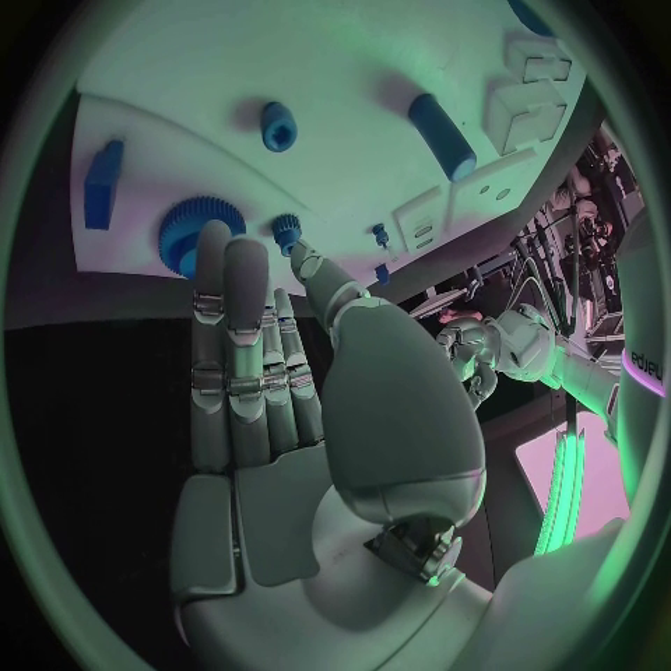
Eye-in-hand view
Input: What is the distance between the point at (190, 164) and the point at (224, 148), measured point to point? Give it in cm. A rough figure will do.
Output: 2cm
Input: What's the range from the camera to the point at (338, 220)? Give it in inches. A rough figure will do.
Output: 6in
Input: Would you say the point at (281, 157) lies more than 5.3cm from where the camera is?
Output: Yes
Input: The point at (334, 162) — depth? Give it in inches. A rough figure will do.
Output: 4in
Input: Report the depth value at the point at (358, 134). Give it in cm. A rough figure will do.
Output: 8cm
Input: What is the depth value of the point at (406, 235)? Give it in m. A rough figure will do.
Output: 0.20m
